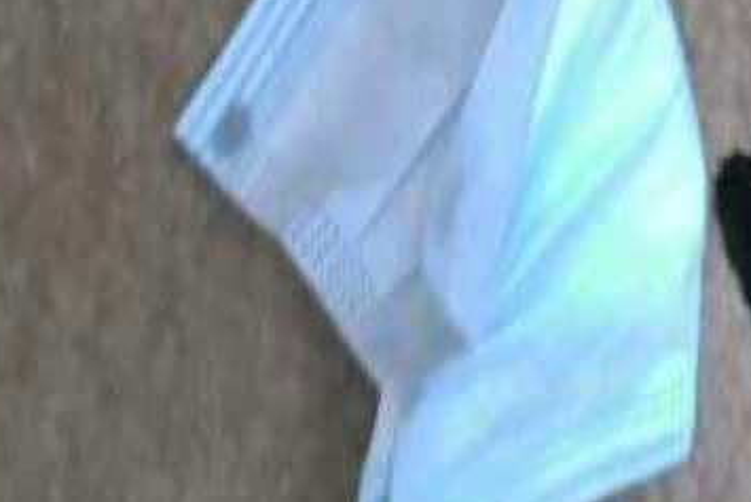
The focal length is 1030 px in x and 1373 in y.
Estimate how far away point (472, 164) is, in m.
0.195
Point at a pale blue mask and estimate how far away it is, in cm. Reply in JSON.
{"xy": [496, 189], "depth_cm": 19.4}
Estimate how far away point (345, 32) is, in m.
0.197
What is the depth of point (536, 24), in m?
0.197
